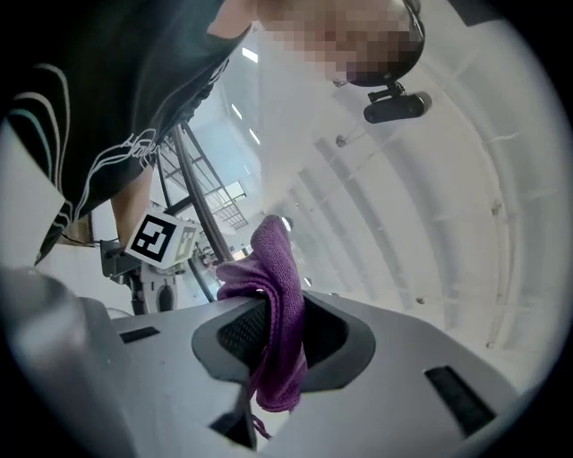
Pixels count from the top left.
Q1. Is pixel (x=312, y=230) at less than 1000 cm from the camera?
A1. Yes.

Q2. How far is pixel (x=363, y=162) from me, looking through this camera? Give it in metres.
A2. Depth: 2.509 m.

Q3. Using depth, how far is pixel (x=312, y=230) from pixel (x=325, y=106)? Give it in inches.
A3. approx 181.9 in

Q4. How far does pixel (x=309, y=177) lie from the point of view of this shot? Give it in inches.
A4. Around 181.9 in.

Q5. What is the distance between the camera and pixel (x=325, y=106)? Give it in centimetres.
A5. That's 229.2 cm.

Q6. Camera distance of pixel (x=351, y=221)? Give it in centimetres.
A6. Approximately 384.1 cm.

